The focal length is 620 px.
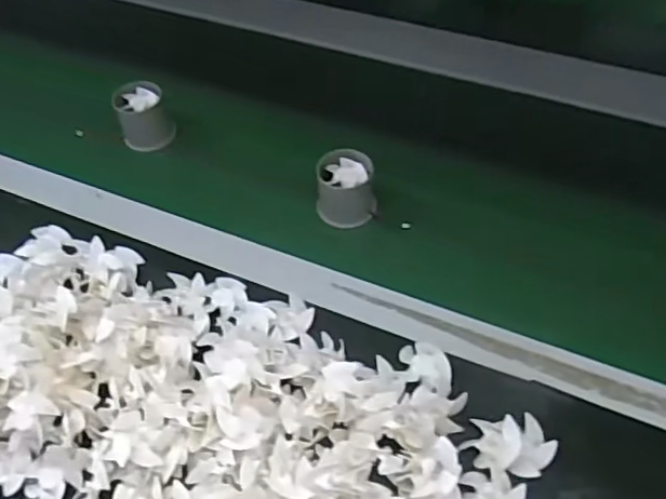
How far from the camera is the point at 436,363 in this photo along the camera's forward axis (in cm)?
47.8

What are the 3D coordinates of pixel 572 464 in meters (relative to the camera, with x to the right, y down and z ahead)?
(0.168, 0.152, 0.436)

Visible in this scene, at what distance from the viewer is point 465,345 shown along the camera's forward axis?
19.30 inches

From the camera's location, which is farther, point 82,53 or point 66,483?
point 82,53

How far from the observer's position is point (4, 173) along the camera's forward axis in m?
0.635

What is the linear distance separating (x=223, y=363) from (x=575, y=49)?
3.405 ft

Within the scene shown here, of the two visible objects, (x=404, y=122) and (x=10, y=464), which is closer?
(x=10, y=464)

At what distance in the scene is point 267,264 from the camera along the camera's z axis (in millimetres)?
545

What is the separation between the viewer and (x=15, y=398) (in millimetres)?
443

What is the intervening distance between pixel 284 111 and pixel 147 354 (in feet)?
1.586

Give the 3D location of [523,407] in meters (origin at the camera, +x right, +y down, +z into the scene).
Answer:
(0.140, 0.116, 0.454)

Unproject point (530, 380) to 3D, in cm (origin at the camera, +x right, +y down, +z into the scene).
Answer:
(14.9, 9.9, 46.7)

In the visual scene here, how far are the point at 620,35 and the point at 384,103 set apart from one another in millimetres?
630

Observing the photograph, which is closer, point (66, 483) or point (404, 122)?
point (66, 483)

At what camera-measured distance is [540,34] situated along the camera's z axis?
3.897 ft

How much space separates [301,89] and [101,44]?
0.302 meters

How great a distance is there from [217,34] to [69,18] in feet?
0.727

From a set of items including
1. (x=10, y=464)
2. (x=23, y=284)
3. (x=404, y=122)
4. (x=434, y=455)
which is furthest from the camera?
(x=404, y=122)

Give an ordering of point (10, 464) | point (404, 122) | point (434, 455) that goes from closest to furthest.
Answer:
point (434, 455)
point (10, 464)
point (404, 122)

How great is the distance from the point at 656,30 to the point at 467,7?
13.65 inches

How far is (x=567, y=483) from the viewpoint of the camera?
1.398 ft

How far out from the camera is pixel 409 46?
2.651 ft

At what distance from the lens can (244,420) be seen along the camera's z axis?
1.402 ft
